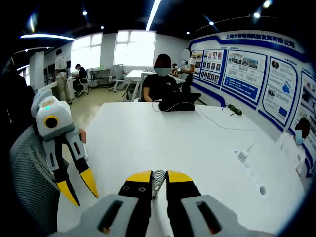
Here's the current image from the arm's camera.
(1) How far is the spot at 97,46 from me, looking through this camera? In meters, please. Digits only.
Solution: 2.949
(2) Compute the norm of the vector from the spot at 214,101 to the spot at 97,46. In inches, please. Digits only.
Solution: 196.5
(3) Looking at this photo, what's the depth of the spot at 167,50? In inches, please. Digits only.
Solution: 148.2
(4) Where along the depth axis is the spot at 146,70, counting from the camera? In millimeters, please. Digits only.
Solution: 3533
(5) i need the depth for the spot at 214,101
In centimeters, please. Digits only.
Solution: 265.7
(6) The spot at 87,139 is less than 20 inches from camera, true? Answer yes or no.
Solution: yes
